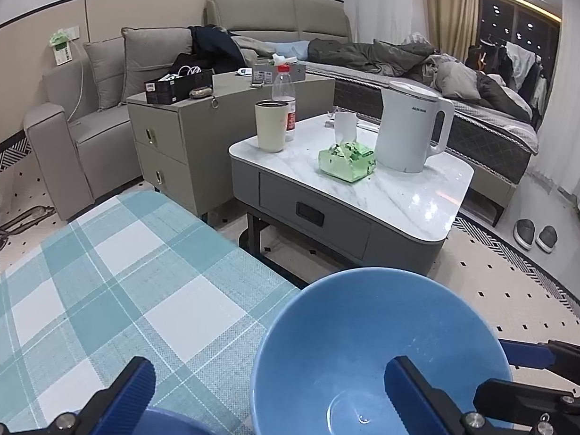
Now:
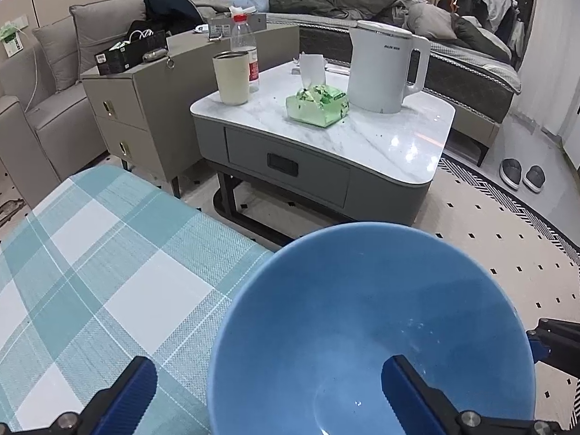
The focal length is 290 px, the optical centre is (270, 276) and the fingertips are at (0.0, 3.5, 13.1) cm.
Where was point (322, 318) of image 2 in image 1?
[343, 343]
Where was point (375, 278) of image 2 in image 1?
[390, 315]
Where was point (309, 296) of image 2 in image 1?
[331, 327]
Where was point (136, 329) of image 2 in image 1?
[173, 339]
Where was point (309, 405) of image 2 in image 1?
[324, 416]
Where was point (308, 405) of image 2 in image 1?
[323, 416]
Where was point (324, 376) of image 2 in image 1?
[339, 392]
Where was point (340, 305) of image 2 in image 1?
[359, 334]
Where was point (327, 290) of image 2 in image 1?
[351, 320]
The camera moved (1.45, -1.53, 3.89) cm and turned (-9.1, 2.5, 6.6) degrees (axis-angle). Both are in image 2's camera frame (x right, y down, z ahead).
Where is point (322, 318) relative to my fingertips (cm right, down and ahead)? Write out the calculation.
Same point in image 1: (343, 343)
Lens distortion: too large to triangulate
Estimated depth: about 17.3 cm
Right of the camera = (x - centre x) * depth / focal length = (322 - 270) * 17.3 / 290 = 3.1 cm
Down from the camera = (y - centre y) * depth / focal length = (318 - 276) * 17.3 / 290 = 2.5 cm
Offset = (right, down, depth) - fingertips = (3.1, 2.5, 17.3) - (0.0, 3.5, 13.1) = (3.1, -1.0, 4.2) cm
Is that point where the fingertips would close? no
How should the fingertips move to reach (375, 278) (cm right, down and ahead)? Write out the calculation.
Same point in image 1: (390, 315)
Lens distortion: small
Without the rotation = (390, 315) rotated by (9.1, -2.5, -6.6) degrees = (376, 256)
Parallax in y = 256 - 278 = -22 px
Pixels from centre = 256 - 276 = -20 px
Depth = (focal length * move down - pixels from centre * move ahead) / parallax = (290 * (-1.53) - (-20) * 3.89) / (-22) = (-443.7 - (-77.8)) / (-22) = -365.9 / (-22) = 16.6 cm
Right of the camera: about 6.3 cm
Down from the camera: about 0.1 cm
Offset = (right, down, depth) - fingertips = (6.3, 0.1, 16.6) - (0.0, 3.5, 13.1) = (6.3, -3.4, 3.5) cm
Is that point where the fingertips would close? no
